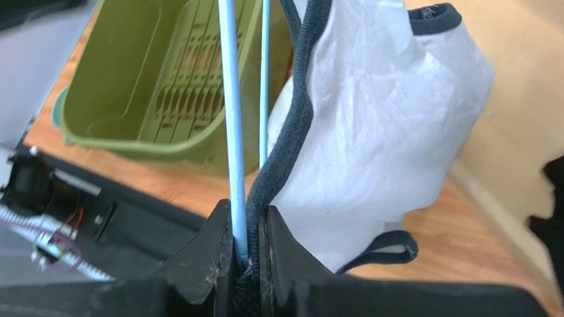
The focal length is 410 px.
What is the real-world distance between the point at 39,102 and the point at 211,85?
1.654ft

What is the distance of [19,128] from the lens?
0.869 m

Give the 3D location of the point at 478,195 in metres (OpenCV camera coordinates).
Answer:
(0.202, 0.038, 0.432)

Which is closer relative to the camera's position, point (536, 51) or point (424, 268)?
point (424, 268)

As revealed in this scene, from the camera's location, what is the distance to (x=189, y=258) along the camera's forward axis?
0.286ft

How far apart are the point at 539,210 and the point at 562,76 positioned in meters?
0.164

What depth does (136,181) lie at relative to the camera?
0.666 metres

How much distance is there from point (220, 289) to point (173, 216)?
0.573m

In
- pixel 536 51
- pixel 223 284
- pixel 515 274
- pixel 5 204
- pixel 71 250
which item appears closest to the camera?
pixel 223 284

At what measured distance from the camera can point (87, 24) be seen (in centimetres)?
90.0

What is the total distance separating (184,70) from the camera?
0.689m

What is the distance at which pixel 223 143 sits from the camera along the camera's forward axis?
0.475 m

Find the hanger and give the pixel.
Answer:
(230,73)

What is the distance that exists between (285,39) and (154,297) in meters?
0.556

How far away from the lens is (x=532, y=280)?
0.435 meters

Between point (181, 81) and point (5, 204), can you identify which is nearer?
point (5, 204)

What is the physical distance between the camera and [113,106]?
2.037 feet

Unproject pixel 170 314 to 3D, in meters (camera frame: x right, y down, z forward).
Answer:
(-0.011, 0.015, 0.038)
